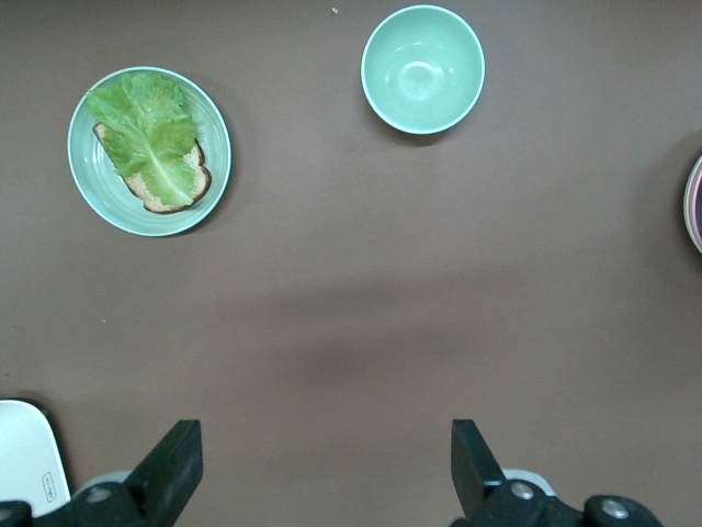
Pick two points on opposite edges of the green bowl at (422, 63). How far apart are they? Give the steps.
Actual size ≈ 13.6 cm
Edge pixels: (361, 69), (484, 69)
Size in the image = 484 - 361 = 123 px
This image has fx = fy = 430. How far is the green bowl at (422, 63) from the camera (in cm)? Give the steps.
Distance = focal length · actual size / size in the image = 430 · 13.6 / 123 = 47.5 cm
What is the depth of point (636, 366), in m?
0.554
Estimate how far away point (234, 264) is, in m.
0.551
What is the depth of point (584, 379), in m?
0.559
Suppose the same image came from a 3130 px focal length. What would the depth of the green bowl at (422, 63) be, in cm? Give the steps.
Distance = focal length · actual size / size in the image = 3130 · 13.6 / 123 = 346.1 cm
